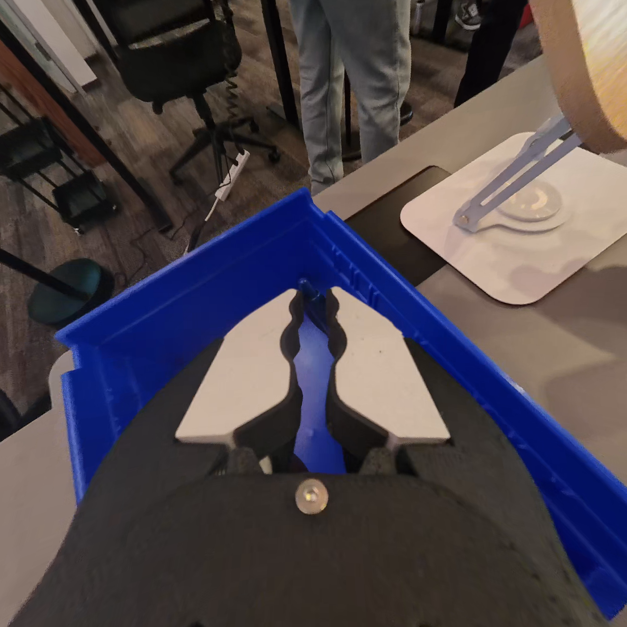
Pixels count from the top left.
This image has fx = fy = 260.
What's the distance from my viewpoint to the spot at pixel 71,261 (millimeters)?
1359
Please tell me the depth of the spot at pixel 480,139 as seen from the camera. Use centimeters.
35.0
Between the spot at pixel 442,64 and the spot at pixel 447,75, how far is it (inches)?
6.0
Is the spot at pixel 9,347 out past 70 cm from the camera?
Yes.
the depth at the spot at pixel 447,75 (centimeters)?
171.5
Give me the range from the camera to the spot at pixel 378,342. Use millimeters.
92
